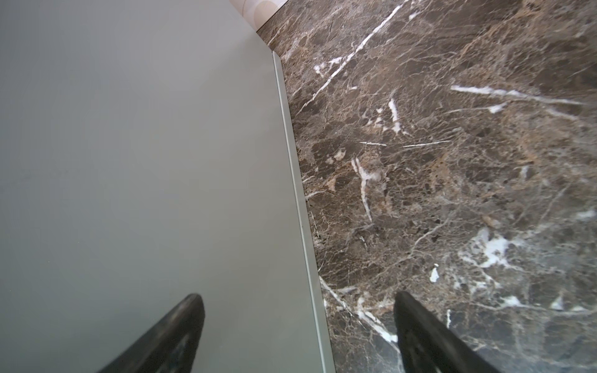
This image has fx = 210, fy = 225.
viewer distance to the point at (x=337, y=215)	9.6 inches
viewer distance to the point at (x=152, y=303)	4.3 inches
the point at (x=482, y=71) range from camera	7.6 inches
